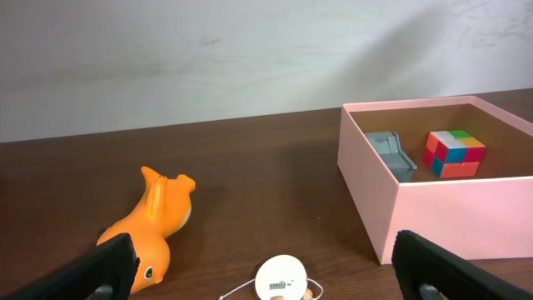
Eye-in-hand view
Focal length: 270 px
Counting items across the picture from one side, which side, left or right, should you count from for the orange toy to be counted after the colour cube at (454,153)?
Right.
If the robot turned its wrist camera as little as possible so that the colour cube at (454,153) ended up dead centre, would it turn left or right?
Right.
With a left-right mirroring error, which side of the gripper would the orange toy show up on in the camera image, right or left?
Right.
